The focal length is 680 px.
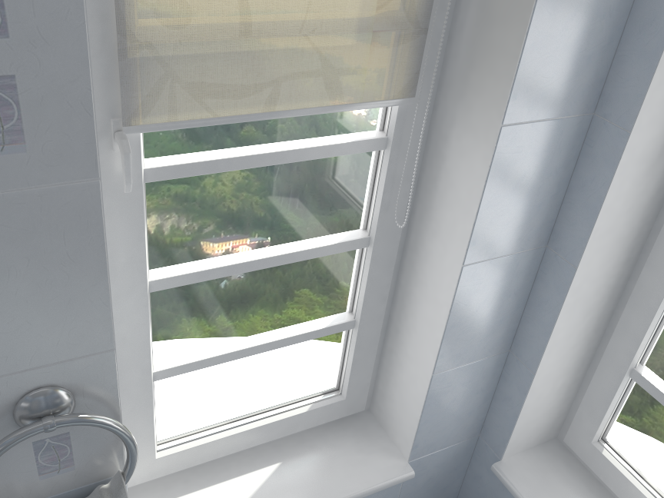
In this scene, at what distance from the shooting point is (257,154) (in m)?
1.33

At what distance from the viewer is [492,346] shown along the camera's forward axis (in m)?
1.76

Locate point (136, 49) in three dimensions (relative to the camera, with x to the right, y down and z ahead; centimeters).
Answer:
(-31, -32, 108)

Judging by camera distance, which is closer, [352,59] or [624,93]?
[352,59]

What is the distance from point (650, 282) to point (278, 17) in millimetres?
1066

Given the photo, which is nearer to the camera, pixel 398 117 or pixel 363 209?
pixel 398 117

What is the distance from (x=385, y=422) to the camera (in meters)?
1.95

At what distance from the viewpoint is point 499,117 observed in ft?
4.36

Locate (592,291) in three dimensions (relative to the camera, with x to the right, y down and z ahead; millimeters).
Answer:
(623, 102, 1647)

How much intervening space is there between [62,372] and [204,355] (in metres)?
0.46

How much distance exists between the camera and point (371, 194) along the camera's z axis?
1.55m

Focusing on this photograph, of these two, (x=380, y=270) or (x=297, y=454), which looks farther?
(x=297, y=454)

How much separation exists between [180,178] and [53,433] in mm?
518

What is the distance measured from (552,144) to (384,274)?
0.50 metres

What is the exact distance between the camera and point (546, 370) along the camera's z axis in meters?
1.76

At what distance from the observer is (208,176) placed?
4.31 feet

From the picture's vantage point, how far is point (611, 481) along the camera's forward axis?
6.03 ft

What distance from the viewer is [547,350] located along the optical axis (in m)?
1.70

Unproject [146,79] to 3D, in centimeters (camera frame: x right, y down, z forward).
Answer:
(-30, -28, 112)

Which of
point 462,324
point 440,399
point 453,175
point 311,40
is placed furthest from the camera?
point 440,399

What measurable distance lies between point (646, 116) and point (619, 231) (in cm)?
29

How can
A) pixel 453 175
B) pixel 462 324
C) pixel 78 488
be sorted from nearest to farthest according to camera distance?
pixel 78 488
pixel 453 175
pixel 462 324

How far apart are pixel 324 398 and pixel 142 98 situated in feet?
3.43
